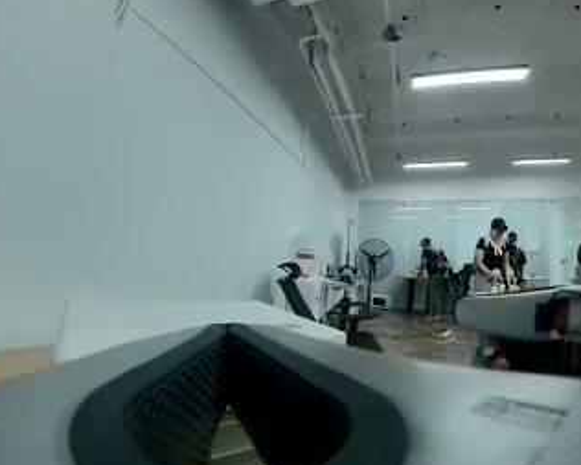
Tell me which of the point at (68, 225) and the oven near (148, 318) is more distant from the lens.
The point at (68, 225) is further.
Tell me: the point at (440, 32) or the point at (43, 188), which is nearer the camera?
The point at (43, 188) is closer to the camera.
Which has the lower depth value, the point at (81, 89) or the point at (304, 225)?
The point at (81, 89) is closer.
From the camera, how far is the point at (238, 120) (centimeters)?
The point at (238, 120) sits about 178 cm away.
is the point at (249, 184) closer than 100 cm to the camera
Yes or no?
No.
